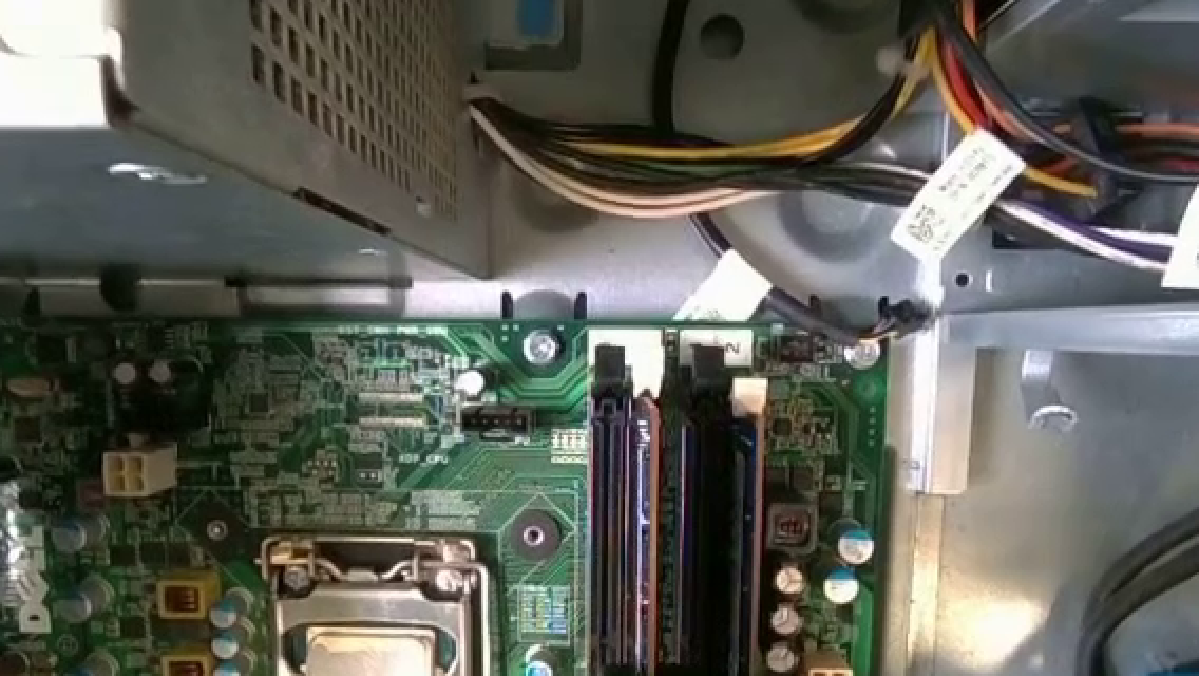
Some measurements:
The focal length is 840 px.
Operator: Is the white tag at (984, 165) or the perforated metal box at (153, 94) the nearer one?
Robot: the perforated metal box
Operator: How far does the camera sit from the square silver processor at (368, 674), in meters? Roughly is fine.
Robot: 0.20m
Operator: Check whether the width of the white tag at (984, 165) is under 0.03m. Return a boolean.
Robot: true
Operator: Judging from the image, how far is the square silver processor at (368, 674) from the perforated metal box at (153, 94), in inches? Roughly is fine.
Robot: 7in
